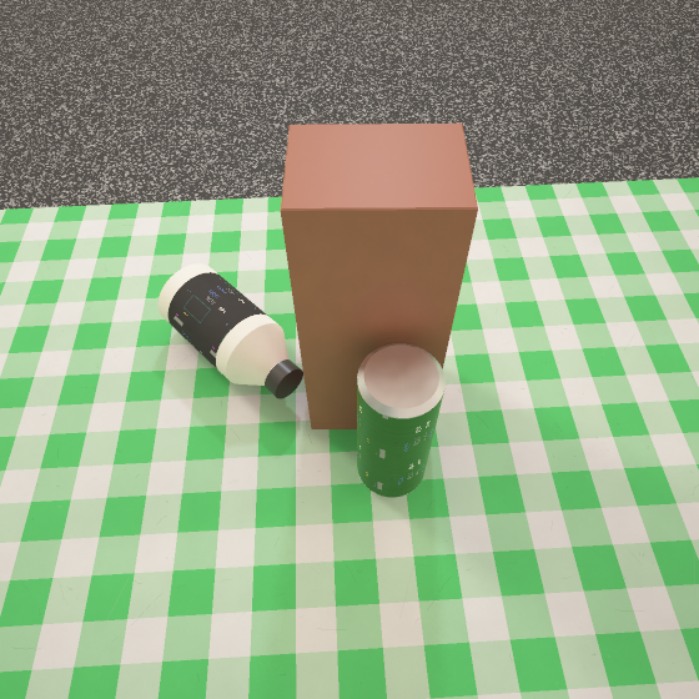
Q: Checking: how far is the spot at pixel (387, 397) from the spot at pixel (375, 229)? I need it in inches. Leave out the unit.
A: 3.9
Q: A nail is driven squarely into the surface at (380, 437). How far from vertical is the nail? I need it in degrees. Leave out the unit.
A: 90
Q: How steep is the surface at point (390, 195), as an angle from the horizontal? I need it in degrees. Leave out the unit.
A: 0
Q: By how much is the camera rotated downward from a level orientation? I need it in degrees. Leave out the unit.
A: 55
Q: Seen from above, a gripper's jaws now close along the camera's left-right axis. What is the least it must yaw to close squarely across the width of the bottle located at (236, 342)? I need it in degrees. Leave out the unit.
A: 44
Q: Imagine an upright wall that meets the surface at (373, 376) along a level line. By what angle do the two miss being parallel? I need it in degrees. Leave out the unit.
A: 90
